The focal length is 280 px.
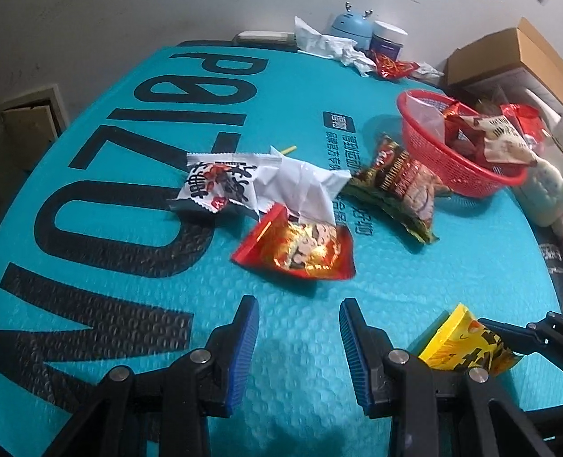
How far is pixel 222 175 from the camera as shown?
17.9 cm

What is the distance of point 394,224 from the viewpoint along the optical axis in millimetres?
224

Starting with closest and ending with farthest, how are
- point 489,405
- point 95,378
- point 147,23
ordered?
point 489,405 → point 95,378 → point 147,23

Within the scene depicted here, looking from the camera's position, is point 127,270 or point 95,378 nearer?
point 95,378

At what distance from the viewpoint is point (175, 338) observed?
0.15m

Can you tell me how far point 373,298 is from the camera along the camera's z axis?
0.18m

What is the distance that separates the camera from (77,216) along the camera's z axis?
18.4 cm

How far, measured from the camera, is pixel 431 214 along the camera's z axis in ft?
0.65

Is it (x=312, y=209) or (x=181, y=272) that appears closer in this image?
(x=181, y=272)

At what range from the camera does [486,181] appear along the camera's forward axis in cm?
20.7

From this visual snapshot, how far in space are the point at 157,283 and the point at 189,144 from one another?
14.4 centimetres

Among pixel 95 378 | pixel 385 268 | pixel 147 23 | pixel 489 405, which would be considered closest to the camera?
pixel 489 405

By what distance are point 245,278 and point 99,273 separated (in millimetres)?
106

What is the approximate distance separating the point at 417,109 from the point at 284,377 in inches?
10.88

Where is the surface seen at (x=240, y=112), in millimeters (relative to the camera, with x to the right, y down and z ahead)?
(-48, -133, 293)

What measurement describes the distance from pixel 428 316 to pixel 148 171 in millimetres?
259

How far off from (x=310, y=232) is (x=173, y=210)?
10.7cm

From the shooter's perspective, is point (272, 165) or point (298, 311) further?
point (272, 165)

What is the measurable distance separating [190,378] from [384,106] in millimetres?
406

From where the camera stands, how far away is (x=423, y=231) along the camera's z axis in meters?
0.20

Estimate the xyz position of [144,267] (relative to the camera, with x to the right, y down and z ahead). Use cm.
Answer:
(-9.4, 2.6, 17.1)

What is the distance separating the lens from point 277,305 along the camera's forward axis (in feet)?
0.56

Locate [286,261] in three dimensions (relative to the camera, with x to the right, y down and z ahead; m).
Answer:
(0.003, 0.020, 0.168)
